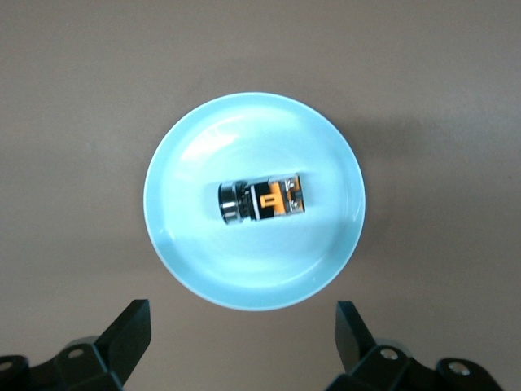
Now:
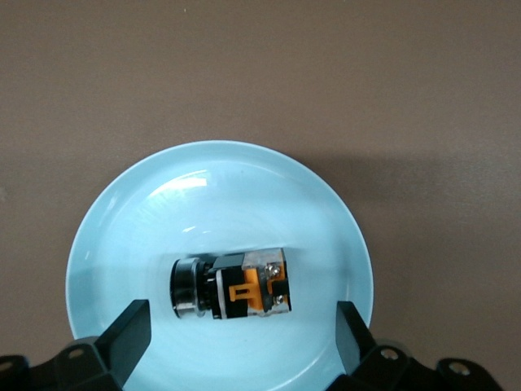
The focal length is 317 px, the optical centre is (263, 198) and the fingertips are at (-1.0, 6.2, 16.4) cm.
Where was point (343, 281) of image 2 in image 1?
[343, 195]
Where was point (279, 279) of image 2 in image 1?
[295, 190]
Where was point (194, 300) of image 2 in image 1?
[237, 210]
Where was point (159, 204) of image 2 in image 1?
[204, 146]
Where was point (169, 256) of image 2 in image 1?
[214, 183]
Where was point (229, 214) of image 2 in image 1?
[256, 149]
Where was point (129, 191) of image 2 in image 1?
[181, 138]
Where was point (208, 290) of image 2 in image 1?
[246, 200]
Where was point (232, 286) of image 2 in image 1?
[262, 196]
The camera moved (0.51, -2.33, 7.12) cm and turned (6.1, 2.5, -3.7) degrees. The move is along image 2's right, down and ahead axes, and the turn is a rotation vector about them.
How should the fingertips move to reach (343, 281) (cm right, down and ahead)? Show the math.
In image 1: (343, 195)
Lens distortion: small
With the camera's turn undone = (343, 195) rotated by (-6.1, -2.5, 3.7) degrees = (328, 233)
Disparity in y = 233 - 281 = -48 px
Pixels from centre = 233 - 198 = 35 px
Depth = (focal length · move down - pixels from centre · move ahead) / disparity = (317 · (-2.33) - 35 · 7.12) / (-48) = (-738.61 - 249.2) / (-48) = -987.81 / (-48) = 20.6 cm
Right of the camera = (x - centre x) · depth / focal length = (343 - 263) · 20.6 / 317 = 5.2 cm
Down from the camera = (y - centre y) · depth / focal length = (281 - 198) · 20.6 / 317 = 5.4 cm
Offset = (right, down, depth) - fingertips = (5.2, 5.4, 20.6) - (-1.0, 6.2, 16.4) = (6.2, -0.8, 4.2) cm
Between the fingers? no
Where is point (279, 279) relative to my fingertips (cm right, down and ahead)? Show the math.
In image 1: (295, 190)
Lens distortion: small
With the camera's turn undone = (295, 190) rotated by (-6.1, -2.5, 3.7) degrees = (281, 225)
Disparity in y = 225 - 279 = -54 px
Pixels from centre = 225 - 198 = 27 px
Depth = (focal length · move down - pixels from centre · move ahead) / disparity = (317 · (-2.33) - 27 · 7.12) / (-54) = (-738.61 - 192.24) / (-54) = -930.85 / (-54) = 17.2 cm
Right of the camera = (x - centre x) · depth / focal length = (279 - 263) · 17.2 / 317 = 0.9 cm
Down from the camera = (y - centre y) · depth / focal length = (279 - 198) · 17.2 / 317 = 4.4 cm
Offset = (right, down, depth) - fingertips = (0.9, 4.4, 17.2) - (-1.0, 6.2, 16.4) = (1.9, -1.8, 0.8) cm
Between the fingers? maybe
